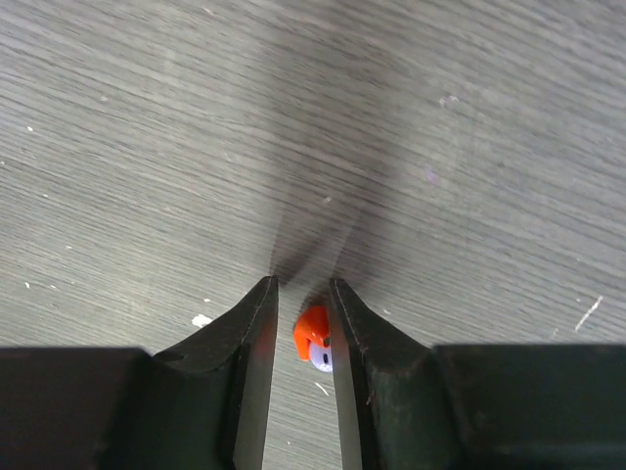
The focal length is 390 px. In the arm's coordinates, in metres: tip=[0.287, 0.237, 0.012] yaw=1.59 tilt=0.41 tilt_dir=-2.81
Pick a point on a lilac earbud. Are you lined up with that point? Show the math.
Lilac earbud: pixel (320, 354)
Spot straight below the gripper: (302, 283)
Gap right in the image ≈ 0.009 m
Gap up in the image ≈ -0.025 m
Image right, in the arm's axes = (cos(yaw), sin(yaw)) = (cos(1.59), sin(1.59)) = (-0.019, 1.000)
Image up, in the arm's axes = (-sin(yaw), cos(yaw)) = (-1.000, -0.019)
Move = gap right · image right + gap up · image up = 0.009 · (-0.019, 1.000) + (-0.025) · (-1.000, -0.019) = (0.025, 0.009) m
New position = tip + move = (0.287, 0.237) + (0.025, 0.009) = (0.312, 0.246) m
Length of the move = √(0.025² + 0.009²) = 0.027 m
Lined up (within 0.02 m)? 0.027 ≥ 0.02, so no
